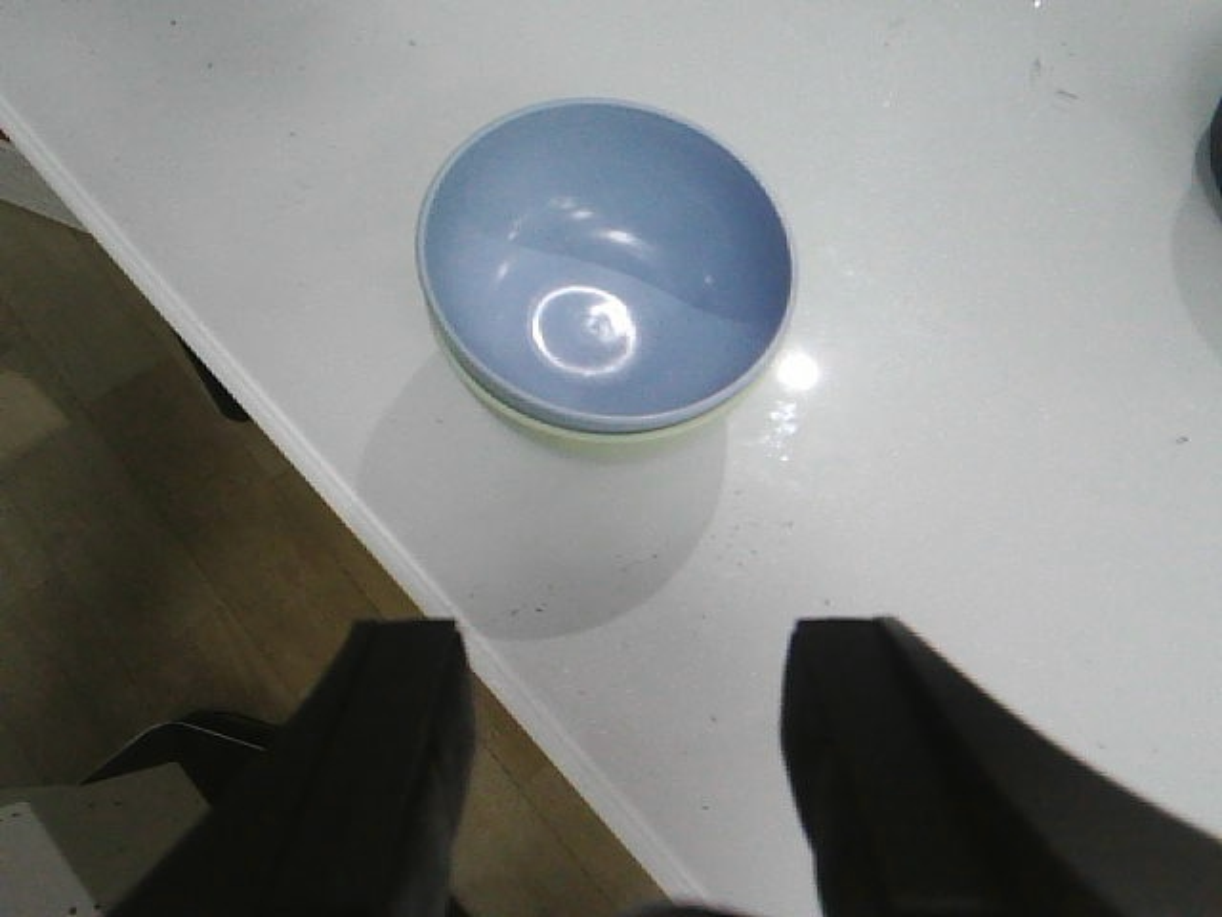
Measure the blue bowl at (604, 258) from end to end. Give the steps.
True span ≈ 13.2 cm
Edges: (419, 267), (791, 267)
Span in the image = 791 − 419 = 372 px
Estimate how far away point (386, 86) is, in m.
0.458
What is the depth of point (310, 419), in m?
0.376
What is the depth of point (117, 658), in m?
1.082
